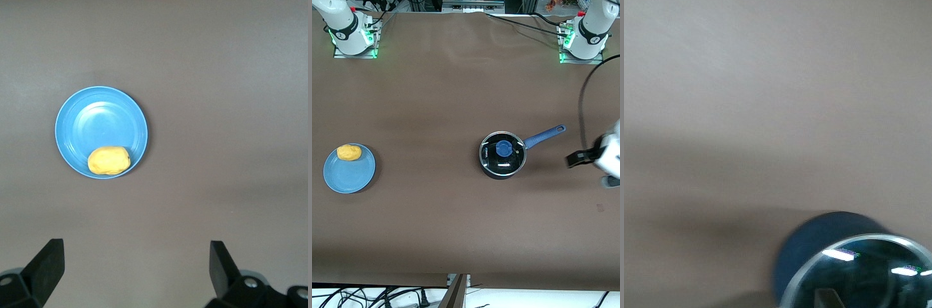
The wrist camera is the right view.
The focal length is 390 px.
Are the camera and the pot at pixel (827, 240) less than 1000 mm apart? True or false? true
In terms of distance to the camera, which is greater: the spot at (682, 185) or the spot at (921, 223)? the spot at (921, 223)
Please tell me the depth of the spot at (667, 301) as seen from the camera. 443 mm
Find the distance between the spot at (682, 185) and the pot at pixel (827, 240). 165 mm
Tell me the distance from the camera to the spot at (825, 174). 458 mm
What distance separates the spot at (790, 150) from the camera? 444 mm
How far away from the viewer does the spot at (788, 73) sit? 427 mm
